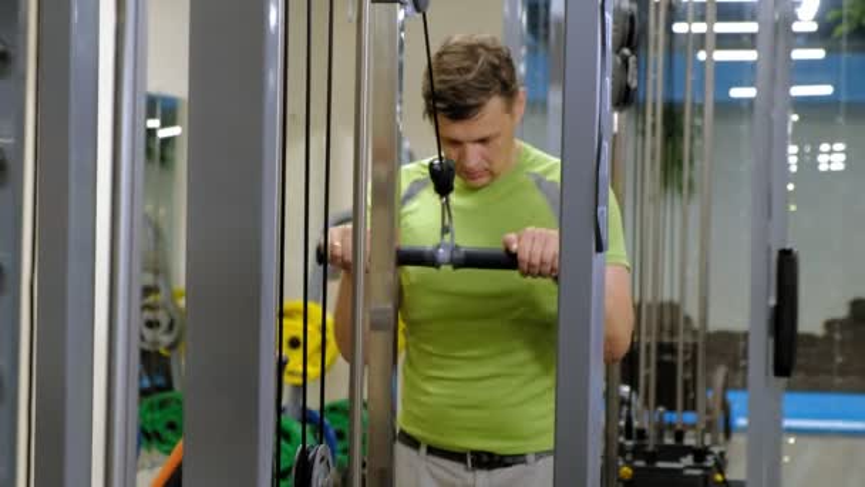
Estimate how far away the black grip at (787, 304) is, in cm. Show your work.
Opposite edges: (785, 248), (785, 377)
Real span ~ 34.3 cm
Span in pixels = 377 - 248 = 129 px
Focal length ~ 1100 px
Distance = focal length * real span / span in pixels = 1100 * 34.3 / 129 = 292.5 cm
